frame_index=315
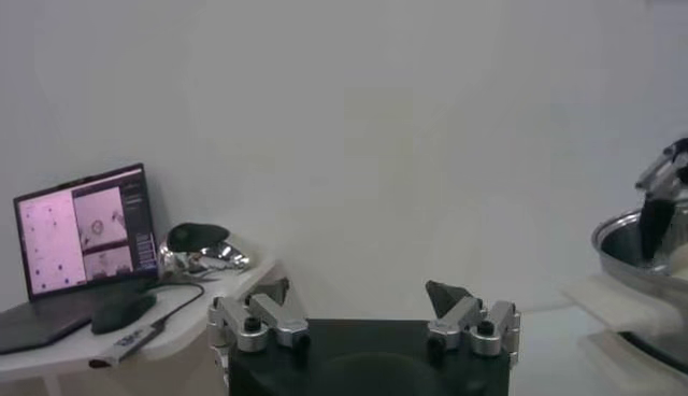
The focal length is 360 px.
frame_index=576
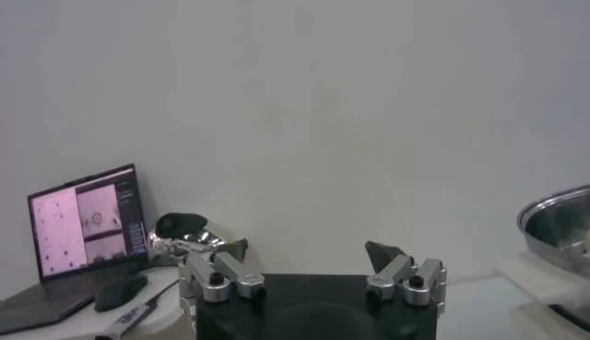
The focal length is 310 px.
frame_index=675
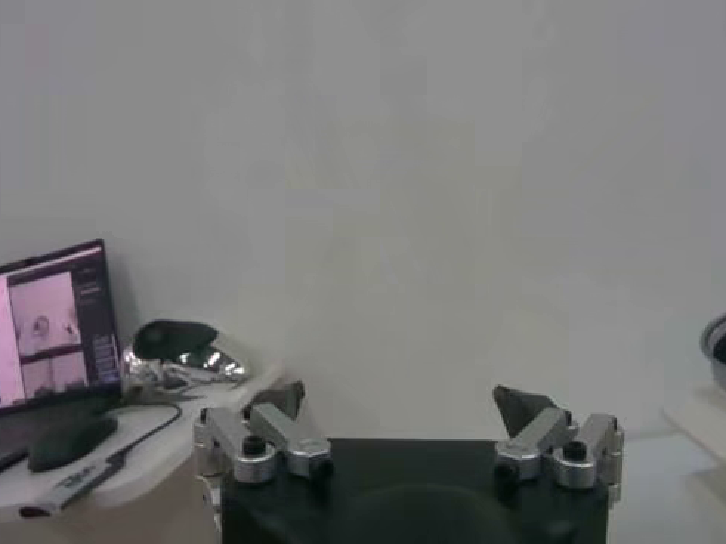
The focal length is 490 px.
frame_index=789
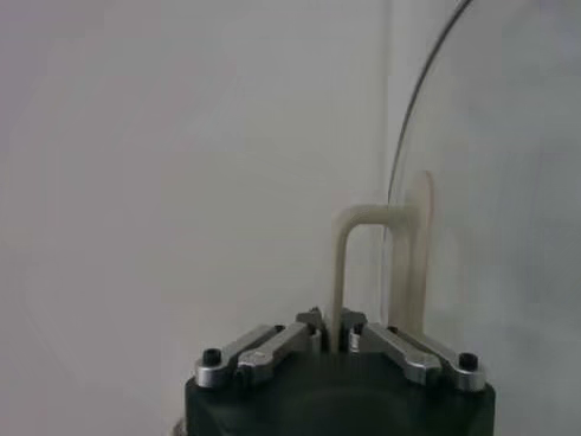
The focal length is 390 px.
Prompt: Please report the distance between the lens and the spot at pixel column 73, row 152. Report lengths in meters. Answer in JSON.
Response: {"estimate_m": 0.552}

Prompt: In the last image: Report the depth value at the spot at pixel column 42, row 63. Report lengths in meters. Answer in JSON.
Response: {"estimate_m": 0.541}

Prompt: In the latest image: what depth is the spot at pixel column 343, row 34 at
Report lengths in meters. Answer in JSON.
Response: {"estimate_m": 0.539}

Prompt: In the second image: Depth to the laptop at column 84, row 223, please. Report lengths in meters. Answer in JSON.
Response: {"estimate_m": 0.787}

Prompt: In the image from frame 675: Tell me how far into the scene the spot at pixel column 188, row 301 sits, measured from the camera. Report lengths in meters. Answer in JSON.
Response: {"estimate_m": 0.765}

